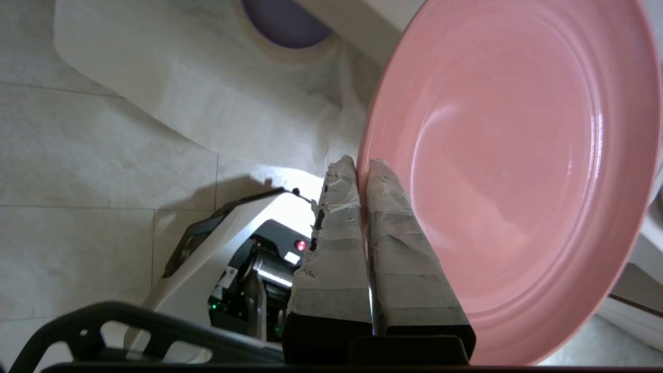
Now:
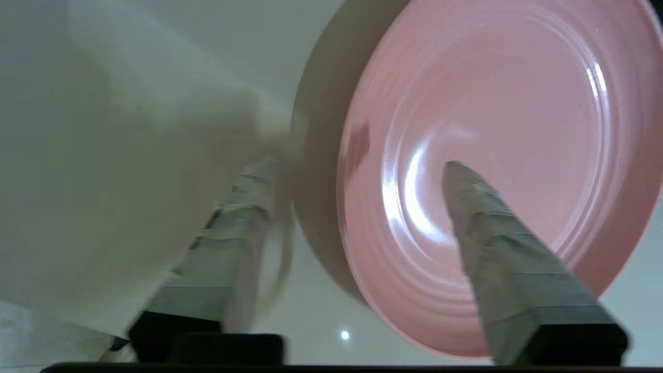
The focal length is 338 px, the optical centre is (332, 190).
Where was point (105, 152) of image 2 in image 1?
out of view
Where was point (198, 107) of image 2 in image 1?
out of view
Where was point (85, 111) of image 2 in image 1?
out of view
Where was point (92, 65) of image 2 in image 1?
out of view
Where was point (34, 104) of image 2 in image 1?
out of view
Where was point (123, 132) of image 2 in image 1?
out of view
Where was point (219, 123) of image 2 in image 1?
out of view
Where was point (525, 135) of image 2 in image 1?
out of view
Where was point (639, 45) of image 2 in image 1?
out of view
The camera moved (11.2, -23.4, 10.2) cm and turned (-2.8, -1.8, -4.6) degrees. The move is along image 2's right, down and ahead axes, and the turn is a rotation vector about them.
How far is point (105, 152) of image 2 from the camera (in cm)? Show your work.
In image 1: out of view, so can't triangulate
Estimated depth ~ 13.1 cm
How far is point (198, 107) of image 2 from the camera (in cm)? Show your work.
In image 1: out of view, so can't triangulate
Estimated depth ~ 13.8 cm
